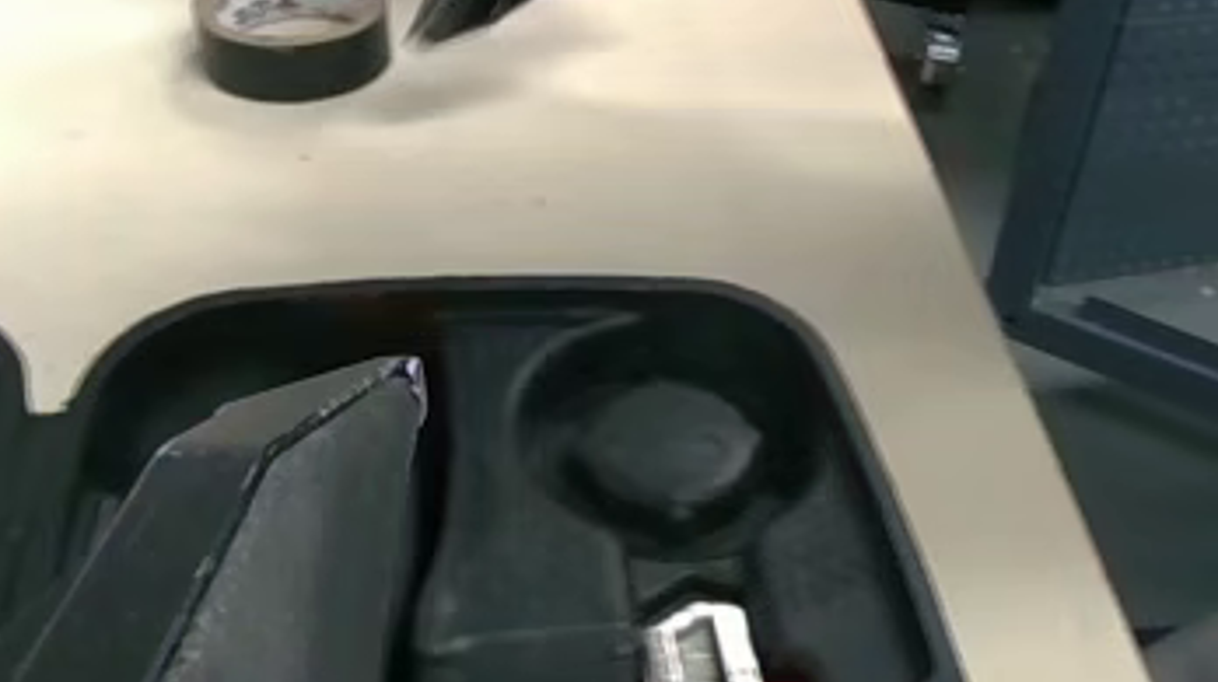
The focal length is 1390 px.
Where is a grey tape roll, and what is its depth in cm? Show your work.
Position in the image: (292, 26)
Edges: (198, 34), (387, 22)
Size in pixels = √((387 − 198)² + (34 − 22)²) = 189 px
True size ≈ 4.8 cm
Distance from the camera = focal length × true size / size in pixels = 1390 × 4.8 / 189 = 35.3 cm
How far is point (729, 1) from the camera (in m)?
0.43
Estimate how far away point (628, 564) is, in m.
0.23
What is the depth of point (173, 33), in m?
0.38
